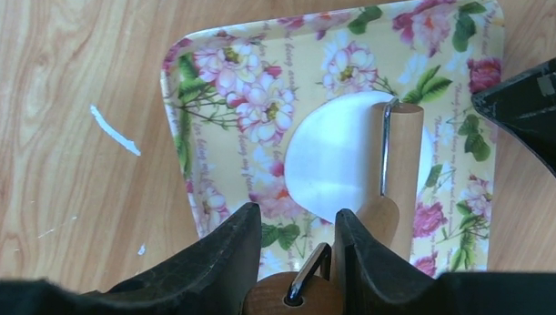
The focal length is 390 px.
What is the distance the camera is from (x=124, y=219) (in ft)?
0.74

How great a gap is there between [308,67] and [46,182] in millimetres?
150

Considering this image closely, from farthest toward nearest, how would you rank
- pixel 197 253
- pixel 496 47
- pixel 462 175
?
1. pixel 462 175
2. pixel 496 47
3. pixel 197 253

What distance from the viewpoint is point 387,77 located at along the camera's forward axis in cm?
24.2

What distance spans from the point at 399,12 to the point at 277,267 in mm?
176

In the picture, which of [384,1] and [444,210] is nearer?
[384,1]

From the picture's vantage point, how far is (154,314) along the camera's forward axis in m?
0.06

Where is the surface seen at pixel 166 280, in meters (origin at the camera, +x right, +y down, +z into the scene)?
(-0.024, 0.026, 0.084)

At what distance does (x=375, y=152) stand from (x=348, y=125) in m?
0.03

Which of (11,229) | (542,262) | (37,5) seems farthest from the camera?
(542,262)

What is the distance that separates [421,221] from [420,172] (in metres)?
0.04

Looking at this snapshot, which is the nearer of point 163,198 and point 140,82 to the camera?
point 140,82

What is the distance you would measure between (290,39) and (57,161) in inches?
5.38

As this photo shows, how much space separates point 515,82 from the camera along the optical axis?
223 millimetres

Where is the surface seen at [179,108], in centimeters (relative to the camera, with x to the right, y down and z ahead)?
(-5.0, -2.5, 20.8)

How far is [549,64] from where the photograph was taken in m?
0.19

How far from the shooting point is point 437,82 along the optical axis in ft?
0.83

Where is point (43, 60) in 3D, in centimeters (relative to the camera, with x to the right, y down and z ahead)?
(-10.8, -4.5, 19.1)

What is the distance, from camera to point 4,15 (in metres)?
0.18

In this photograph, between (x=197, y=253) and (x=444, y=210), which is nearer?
(x=197, y=253)

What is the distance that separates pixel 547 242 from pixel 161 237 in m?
0.35

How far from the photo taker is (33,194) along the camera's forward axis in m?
0.21

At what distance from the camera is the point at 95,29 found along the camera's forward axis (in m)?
0.19
